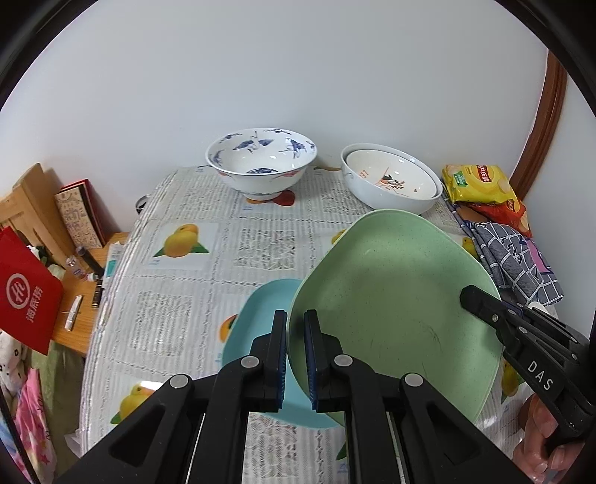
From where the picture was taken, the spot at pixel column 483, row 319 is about 120mm away.
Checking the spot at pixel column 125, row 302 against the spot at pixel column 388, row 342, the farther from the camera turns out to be the spot at pixel column 125, row 302.
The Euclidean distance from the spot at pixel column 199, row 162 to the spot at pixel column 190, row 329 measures 367mm.
